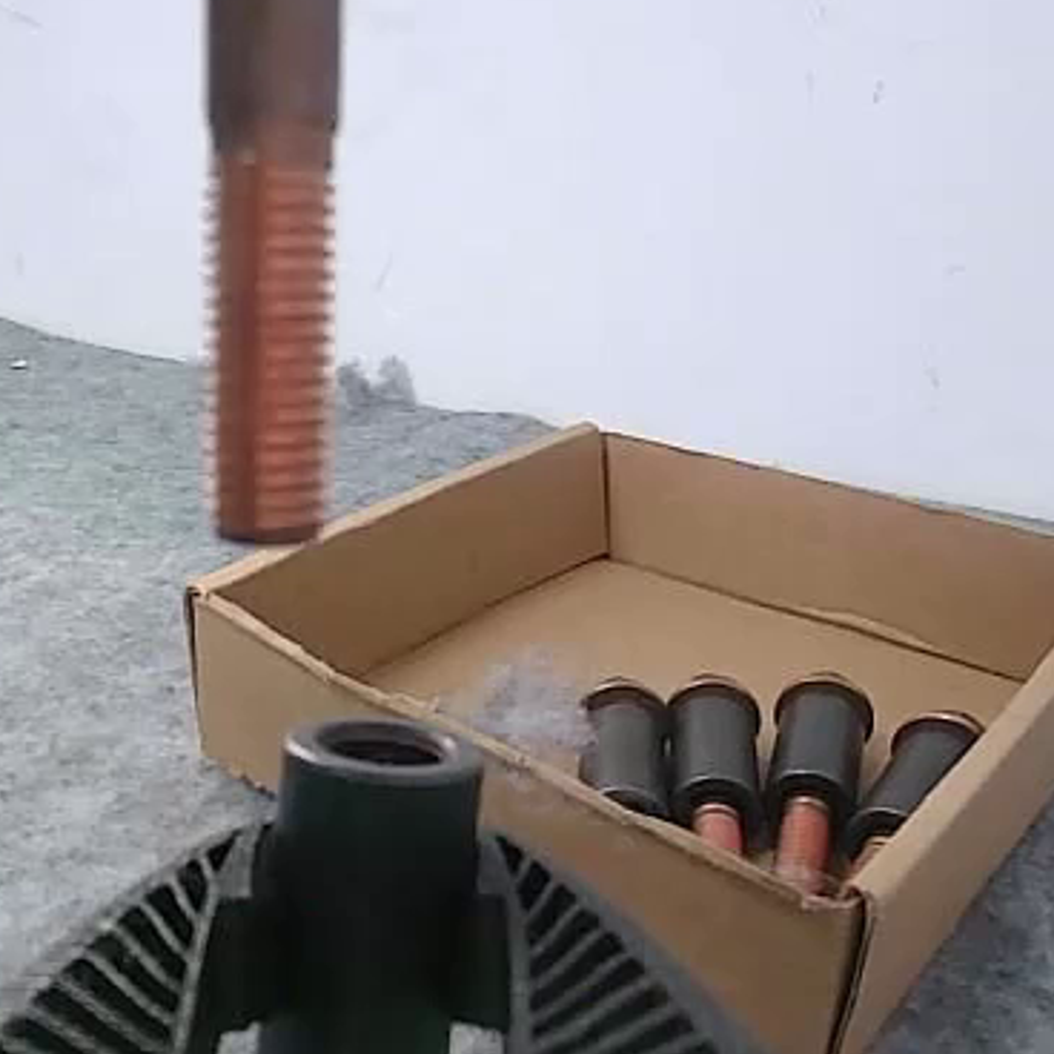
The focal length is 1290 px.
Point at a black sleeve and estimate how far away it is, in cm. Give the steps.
Position in the image: (362, 1009)
Endpoints: (255, 929), (475, 934)
Span in pixels = √((475 − 255)² + (934 − 929)²) = 220 px
Physical span ≈ 2.0 cm
Depth = focal length × physical span ÷ span in pixels = 1290 × 2.0 ÷ 220 = 11.7 cm
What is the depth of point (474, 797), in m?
0.119
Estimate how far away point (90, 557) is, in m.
0.381
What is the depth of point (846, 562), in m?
0.323
